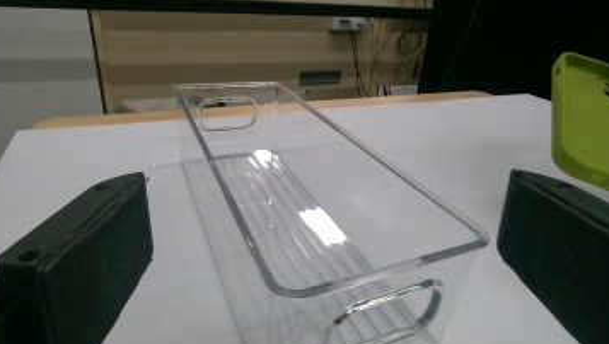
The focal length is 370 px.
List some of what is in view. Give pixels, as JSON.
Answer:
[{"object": "clear plastic bin", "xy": [299, 215]}]

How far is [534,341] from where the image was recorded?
21.0cm

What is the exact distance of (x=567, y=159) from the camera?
24.0 centimetres

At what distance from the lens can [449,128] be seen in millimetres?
500

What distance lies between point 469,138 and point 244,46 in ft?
4.002

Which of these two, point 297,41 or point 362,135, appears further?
point 297,41

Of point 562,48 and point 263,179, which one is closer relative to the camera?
point 263,179

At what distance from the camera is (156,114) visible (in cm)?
51.2

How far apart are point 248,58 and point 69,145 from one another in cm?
125.5

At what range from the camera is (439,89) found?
1.623m

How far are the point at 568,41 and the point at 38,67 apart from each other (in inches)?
71.37

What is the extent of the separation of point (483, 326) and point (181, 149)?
26.4 cm

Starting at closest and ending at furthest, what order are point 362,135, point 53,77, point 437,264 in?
point 437,264 < point 362,135 < point 53,77

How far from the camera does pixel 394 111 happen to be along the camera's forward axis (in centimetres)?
54.4

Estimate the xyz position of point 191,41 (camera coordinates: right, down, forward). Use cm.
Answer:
(-43.8, -50.7, 140.1)

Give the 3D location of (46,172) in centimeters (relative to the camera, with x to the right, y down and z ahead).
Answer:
(-22.7, 0.1, 31.3)

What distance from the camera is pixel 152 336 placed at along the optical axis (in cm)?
19.0

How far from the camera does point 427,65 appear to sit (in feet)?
5.324
